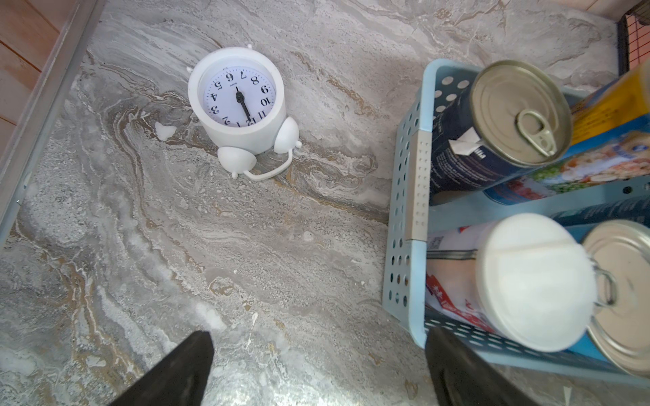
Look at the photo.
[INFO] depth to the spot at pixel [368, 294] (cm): 22.6
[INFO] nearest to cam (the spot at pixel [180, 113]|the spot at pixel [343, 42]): spot at pixel [180, 113]
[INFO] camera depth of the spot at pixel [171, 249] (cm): 21.4
